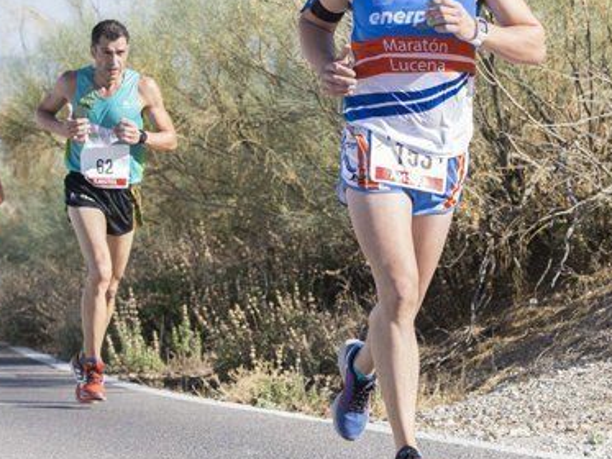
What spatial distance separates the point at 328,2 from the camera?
6.92m

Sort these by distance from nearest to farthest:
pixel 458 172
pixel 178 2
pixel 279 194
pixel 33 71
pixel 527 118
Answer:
pixel 458 172, pixel 527 118, pixel 279 194, pixel 178 2, pixel 33 71

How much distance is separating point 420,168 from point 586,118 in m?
6.13

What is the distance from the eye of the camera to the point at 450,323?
14.8 m

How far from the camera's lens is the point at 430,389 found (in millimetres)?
12557

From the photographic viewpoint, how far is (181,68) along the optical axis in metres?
18.4

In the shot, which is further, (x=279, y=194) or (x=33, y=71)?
(x=33, y=71)

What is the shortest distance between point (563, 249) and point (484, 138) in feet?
3.51

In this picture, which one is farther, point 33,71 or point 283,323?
point 33,71

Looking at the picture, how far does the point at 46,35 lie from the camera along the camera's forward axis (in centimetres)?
2308

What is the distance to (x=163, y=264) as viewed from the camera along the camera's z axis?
17.4 m

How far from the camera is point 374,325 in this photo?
6.70 m

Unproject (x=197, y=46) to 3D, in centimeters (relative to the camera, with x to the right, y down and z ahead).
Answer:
(-100, -170, 1759)

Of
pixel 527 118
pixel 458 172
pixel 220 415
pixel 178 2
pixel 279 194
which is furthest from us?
pixel 178 2

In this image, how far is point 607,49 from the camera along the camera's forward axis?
534 inches

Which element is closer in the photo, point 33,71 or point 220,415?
point 220,415

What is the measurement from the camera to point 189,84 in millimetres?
18224

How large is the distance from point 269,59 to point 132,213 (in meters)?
4.74

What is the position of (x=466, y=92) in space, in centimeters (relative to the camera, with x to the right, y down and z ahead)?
(57, -49, 676)

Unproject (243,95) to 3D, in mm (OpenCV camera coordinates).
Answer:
(-538, -1155, 16397)

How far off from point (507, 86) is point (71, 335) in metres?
5.47

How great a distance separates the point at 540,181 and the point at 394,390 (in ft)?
23.0

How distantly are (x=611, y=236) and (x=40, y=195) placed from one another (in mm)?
12911
